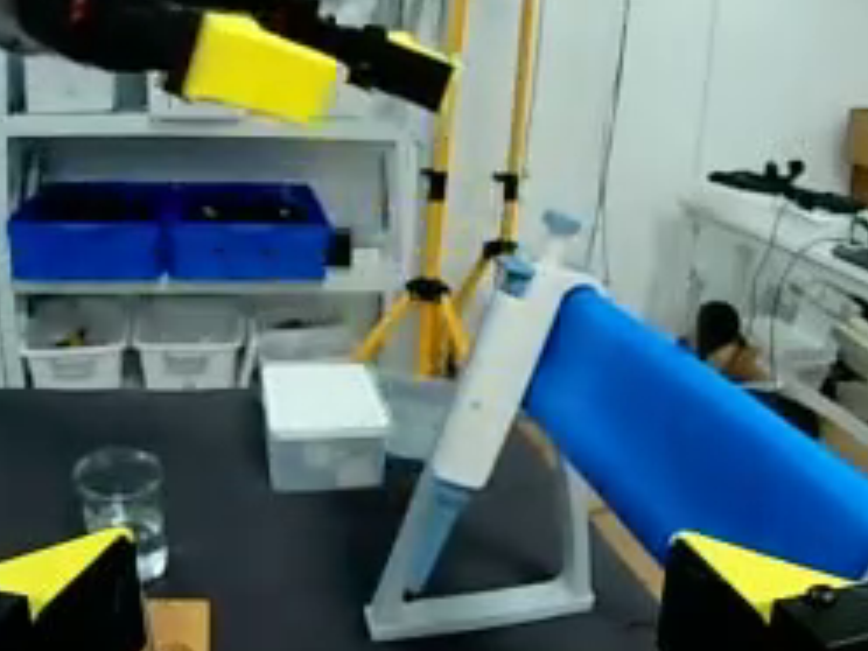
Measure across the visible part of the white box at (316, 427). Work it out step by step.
Real size ≈ 10.5 cm
Opposite edges: (267, 427), (390, 427)
Apparent size = 390 - 267 = 123 px
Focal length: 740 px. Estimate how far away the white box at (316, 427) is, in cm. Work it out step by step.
Distance = focal length × real size / apparent size = 740 × 10.5 / 123 = 63.2 cm
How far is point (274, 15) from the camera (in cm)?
30.4
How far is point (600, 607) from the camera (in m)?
0.498
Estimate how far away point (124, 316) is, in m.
2.147
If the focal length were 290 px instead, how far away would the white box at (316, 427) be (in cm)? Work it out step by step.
Distance = focal length × real size / apparent size = 290 × 10.5 / 123 = 24.8 cm
